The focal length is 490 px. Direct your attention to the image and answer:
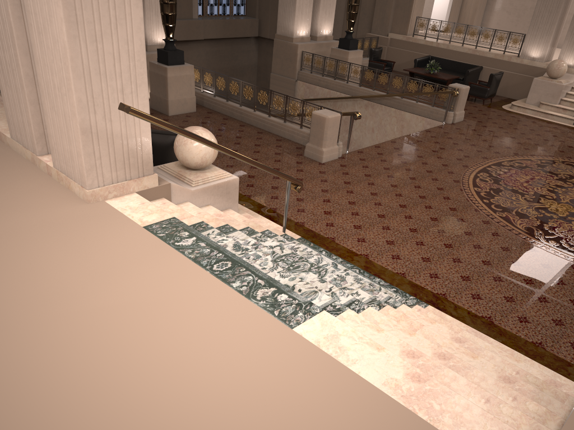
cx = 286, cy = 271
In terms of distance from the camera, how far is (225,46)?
20.9 meters

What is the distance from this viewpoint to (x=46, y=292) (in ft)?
11.1

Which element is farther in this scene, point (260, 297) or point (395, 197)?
point (395, 197)

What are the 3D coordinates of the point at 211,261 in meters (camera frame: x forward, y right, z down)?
(3.89, -0.59, -0.08)

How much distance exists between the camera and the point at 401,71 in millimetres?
17019

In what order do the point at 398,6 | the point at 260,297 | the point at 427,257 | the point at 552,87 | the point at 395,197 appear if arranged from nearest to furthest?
the point at 260,297, the point at 427,257, the point at 395,197, the point at 552,87, the point at 398,6

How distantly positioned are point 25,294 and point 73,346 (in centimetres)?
69

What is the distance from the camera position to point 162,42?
11314 mm

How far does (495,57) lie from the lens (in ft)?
48.9

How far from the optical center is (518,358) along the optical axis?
4.48 m

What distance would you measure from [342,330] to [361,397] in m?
0.59

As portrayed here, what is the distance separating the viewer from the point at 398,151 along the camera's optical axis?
9.68 meters

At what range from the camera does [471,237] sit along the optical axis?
22.3 ft

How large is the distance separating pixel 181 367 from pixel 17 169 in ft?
11.3

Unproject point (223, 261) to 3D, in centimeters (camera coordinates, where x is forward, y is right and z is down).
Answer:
(391, -50, -8)

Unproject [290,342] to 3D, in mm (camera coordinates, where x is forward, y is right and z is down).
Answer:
(3159, 23, 453)

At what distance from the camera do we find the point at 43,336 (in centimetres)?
301

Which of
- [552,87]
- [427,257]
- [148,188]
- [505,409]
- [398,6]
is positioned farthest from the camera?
[398,6]

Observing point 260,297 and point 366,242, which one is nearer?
point 260,297

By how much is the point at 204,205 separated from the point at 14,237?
6.92ft

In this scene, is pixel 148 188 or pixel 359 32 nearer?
pixel 148 188

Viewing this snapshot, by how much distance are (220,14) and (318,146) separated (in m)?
14.9

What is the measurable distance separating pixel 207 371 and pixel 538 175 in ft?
27.9
